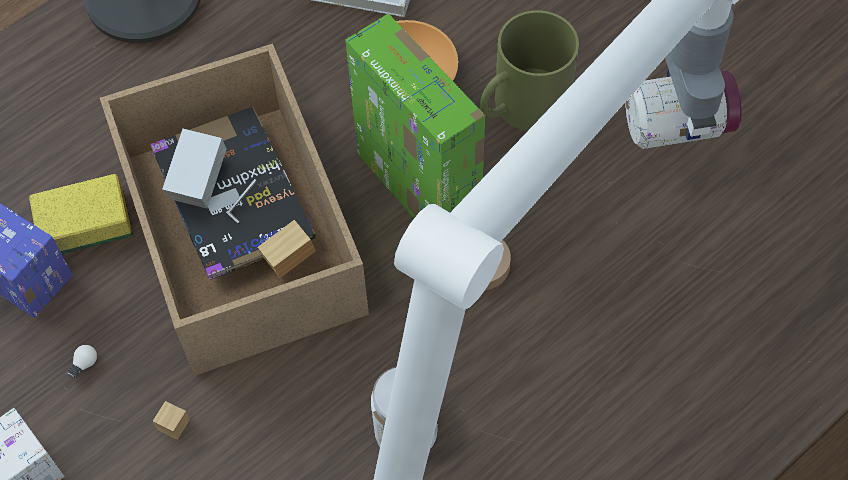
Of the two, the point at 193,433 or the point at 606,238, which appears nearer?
the point at 193,433

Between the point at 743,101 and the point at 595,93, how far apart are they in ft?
2.08

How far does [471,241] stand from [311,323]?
1.871ft

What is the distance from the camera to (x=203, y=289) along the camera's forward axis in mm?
1532

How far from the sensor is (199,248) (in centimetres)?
148.6

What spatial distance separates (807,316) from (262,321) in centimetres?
59.1

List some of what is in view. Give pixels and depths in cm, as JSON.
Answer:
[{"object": "box", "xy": [412, 120], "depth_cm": 139.0}, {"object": "bulb", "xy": [82, 360], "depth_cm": 147.3}]

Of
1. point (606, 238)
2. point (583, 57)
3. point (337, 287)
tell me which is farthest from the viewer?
point (583, 57)

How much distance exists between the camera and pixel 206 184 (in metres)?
1.48

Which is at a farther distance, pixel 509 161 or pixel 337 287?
pixel 337 287

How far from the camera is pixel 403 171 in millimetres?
1508

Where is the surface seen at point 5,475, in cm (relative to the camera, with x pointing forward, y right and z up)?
(135.9, -41.2, -23.2)

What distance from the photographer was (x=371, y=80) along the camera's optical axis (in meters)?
1.43

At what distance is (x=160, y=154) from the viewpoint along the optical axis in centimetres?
153.9

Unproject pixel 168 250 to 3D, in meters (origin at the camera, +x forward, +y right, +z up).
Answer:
(1.556, -0.288, -0.012)

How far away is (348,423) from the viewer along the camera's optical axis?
57.32 inches

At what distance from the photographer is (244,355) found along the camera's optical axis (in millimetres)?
1488

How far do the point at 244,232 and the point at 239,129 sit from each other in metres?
0.13
